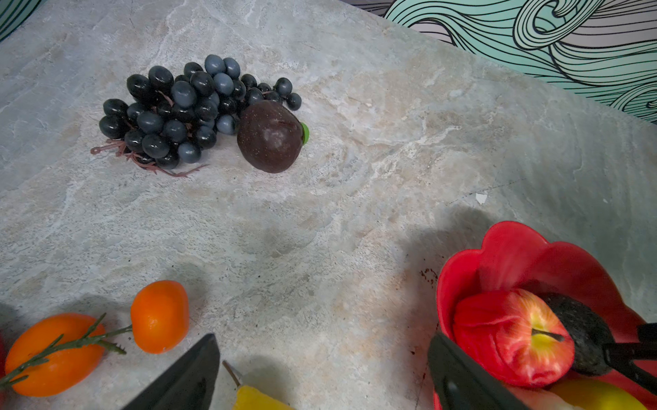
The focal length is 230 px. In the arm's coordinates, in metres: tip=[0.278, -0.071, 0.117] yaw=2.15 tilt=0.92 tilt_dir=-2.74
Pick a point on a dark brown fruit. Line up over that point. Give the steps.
Dark brown fruit: at (270, 137)
Going straight down, the gripper lands at: (291, 334)
Offset right in the picture ≈ -0.031 m
Offset up in the picture ≈ 0.145 m
Picture right, in the arm's axes = (cos(yaw), sin(yaw)) = (cos(2.15), sin(2.15)) = (-0.547, 0.837)
Picture up, in the arm's axes = (-sin(yaw), cos(yaw)) = (-0.837, -0.547)
Move = offset right × picture right + offset up × picture up = -0.031 × (-0.547, 0.837) + 0.145 × (-0.837, -0.547) = (-0.104, -0.105) m
Target = tip + move = (0.278, -0.071) + (-0.104, -0.105) = (0.174, -0.176) m
Distance to move = √((-0.104)² + (-0.105)²) = 0.148 m
Lined up before moving (within 0.02 m)? 0.148 ≥ 0.02, so no
